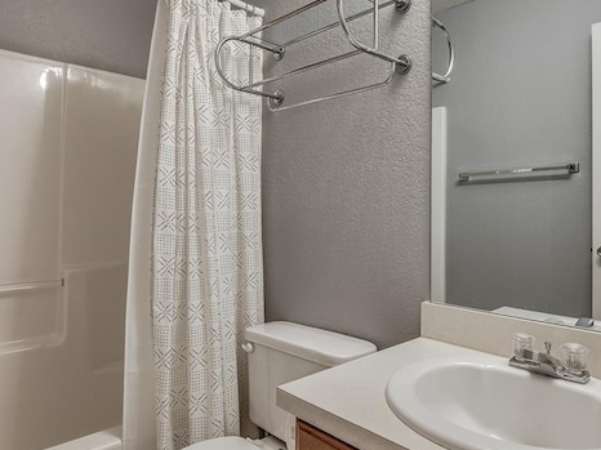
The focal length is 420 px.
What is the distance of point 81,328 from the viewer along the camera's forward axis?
1915mm

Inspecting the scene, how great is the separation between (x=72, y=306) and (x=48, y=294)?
11cm

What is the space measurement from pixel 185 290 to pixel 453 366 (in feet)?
3.02

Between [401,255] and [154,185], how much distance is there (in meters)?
0.86

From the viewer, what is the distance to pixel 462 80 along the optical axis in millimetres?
1131

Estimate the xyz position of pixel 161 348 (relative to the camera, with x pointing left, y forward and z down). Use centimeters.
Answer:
(45, 139, 40)

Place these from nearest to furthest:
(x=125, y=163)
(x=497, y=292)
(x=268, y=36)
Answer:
(x=497, y=292) < (x=268, y=36) < (x=125, y=163)

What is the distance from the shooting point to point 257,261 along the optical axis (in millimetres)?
1653

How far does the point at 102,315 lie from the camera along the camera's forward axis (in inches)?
78.0

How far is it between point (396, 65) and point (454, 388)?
2.94 ft

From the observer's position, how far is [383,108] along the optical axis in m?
1.29

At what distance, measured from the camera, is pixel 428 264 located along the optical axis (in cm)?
119

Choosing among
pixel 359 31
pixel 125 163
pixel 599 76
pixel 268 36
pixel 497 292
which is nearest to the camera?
pixel 599 76

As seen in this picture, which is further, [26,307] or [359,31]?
[26,307]

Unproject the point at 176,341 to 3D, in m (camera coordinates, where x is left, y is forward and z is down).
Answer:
(0.42, 1.45, 0.39)

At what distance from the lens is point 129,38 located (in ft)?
7.40

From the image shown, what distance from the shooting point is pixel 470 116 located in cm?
112

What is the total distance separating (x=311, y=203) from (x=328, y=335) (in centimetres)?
48

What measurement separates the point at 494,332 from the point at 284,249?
0.86 metres

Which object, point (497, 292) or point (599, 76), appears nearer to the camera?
point (599, 76)

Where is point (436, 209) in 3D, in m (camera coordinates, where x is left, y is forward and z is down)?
(-0.39, 1.17, -0.04)

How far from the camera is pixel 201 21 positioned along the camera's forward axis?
1496 mm

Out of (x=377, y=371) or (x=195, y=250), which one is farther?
(x=195, y=250)
